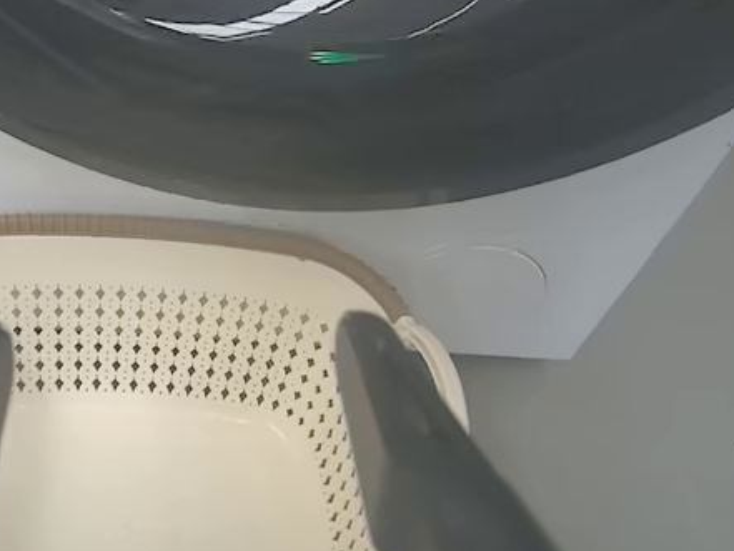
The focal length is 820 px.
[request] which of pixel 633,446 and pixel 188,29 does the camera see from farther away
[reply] pixel 633,446
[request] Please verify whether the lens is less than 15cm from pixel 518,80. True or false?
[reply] false
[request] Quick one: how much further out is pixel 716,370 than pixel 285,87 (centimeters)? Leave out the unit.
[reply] 31.2
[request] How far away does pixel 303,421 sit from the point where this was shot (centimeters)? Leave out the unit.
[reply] 50.4
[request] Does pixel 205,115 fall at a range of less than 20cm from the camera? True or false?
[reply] false
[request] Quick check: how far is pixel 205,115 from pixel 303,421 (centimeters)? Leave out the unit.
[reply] 23.6
